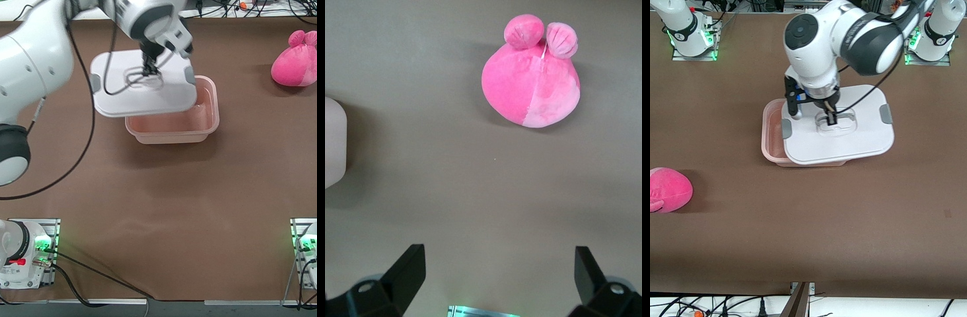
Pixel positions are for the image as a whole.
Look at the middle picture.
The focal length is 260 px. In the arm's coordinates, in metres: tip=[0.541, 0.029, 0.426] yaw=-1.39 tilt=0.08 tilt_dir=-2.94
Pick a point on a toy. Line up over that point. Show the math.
Toy: pixel (531, 82)
Where the gripper would land: (512, 150)
Offset right in the picture: about 0.035 m
Offset up in the picture: about 0.132 m
Picture right, in the arm's axes = (cos(yaw), sin(yaw)) = (cos(-1.39), sin(-1.39)) = (0.180, -0.984)
Picture up, in the arm's axes = (-sin(yaw), cos(yaw)) = (0.984, 0.180)
Move = offset right * picture right + offset up * picture up = 0.035 * (0.180, -0.984) + 0.132 * (0.984, 0.180) = (0.136, -0.011) m
Goal = tip + move = (0.541, 0.029) + (0.136, -0.011) = (0.677, 0.018) m
Distance to move = sqrt(0.136^2 + (-0.011)^2) = 0.136 m
Lined up already (within 0.02 m)? 0.136 >= 0.02, so no
